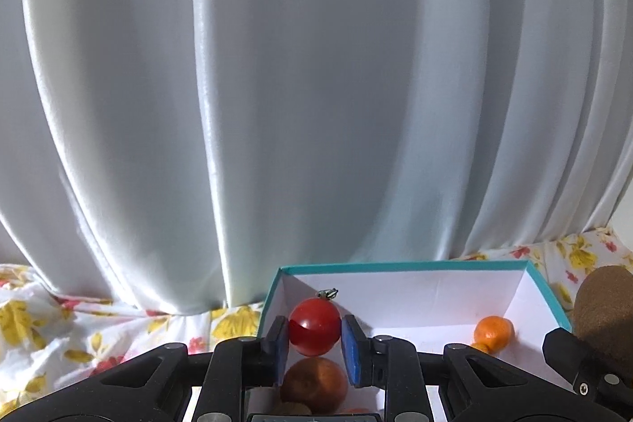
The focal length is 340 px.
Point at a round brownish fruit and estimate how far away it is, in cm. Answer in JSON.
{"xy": [314, 384], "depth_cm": 29.8}
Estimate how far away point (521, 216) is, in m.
0.447
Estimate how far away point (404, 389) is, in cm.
7.3
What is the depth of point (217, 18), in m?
0.215
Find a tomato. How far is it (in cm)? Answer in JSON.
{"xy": [314, 326], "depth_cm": 13.0}
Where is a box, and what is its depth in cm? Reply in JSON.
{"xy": [401, 266], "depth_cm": 34.3}
